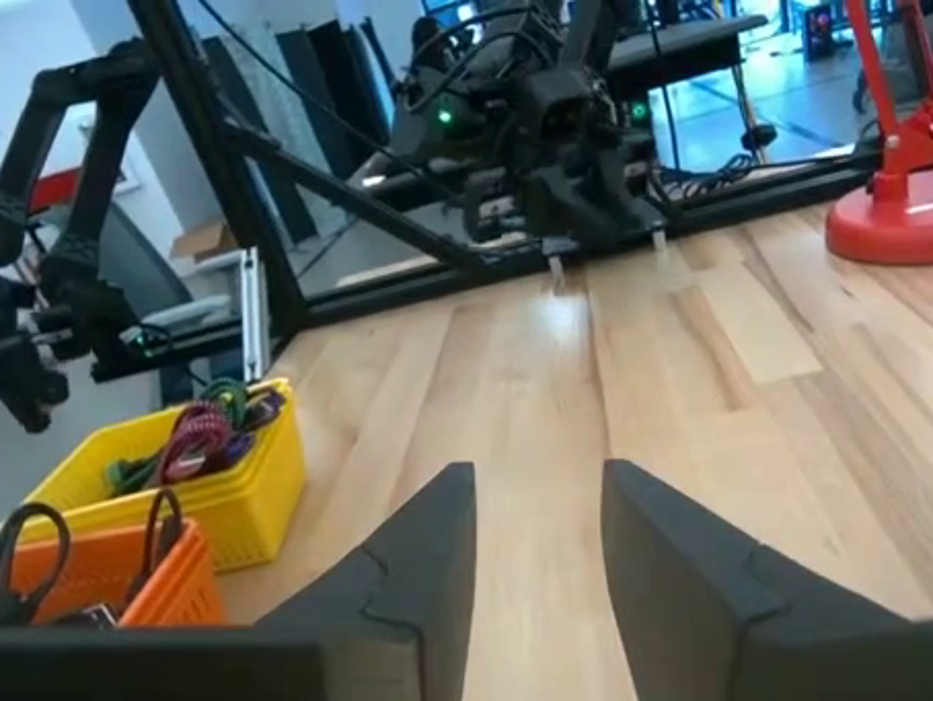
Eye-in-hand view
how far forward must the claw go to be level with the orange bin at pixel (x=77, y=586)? About 7.3 inches.
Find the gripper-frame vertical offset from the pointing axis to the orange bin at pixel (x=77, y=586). 6.6 inches down.
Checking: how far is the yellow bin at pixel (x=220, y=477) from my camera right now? About 13.8 inches.
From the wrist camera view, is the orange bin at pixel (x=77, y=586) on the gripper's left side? Yep.
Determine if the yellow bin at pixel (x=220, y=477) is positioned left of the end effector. Yep.
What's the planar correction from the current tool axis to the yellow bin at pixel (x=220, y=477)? 5.8 inches left / 4.7 inches down.
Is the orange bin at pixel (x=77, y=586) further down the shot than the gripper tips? Yep.
